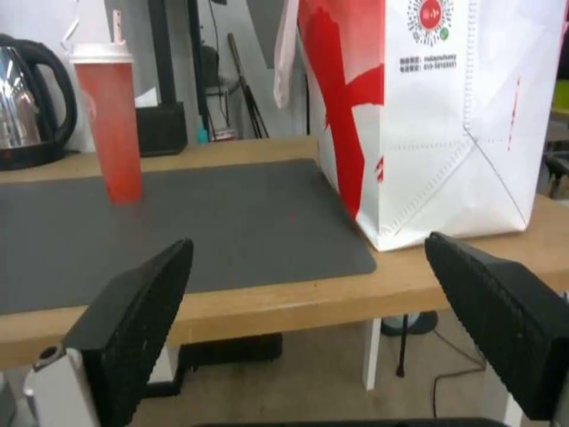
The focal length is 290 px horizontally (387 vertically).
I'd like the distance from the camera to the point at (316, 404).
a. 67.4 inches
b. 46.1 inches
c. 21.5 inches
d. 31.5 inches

b

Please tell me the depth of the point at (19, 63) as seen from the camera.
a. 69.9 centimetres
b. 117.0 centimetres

a

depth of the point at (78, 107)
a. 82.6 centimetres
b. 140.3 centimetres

a

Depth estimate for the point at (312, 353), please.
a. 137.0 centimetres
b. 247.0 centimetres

a

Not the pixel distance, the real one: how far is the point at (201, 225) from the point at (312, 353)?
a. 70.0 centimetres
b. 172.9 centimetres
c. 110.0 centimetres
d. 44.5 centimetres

c

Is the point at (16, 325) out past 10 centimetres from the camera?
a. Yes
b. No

a

